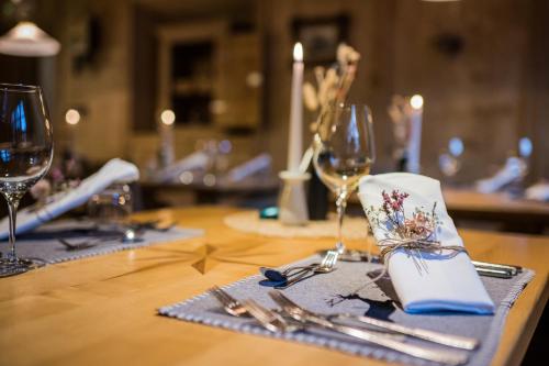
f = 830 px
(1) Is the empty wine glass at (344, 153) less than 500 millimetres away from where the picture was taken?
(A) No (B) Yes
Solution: A
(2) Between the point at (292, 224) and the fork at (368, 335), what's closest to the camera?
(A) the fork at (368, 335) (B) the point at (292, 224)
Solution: A
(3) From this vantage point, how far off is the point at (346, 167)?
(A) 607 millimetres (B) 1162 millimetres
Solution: B
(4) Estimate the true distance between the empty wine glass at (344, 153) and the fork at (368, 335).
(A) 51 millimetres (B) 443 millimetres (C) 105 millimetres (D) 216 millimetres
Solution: B
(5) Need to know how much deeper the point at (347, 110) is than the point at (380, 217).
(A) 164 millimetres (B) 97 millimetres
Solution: A
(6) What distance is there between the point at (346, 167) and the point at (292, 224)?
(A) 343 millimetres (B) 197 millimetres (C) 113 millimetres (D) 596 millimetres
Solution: A
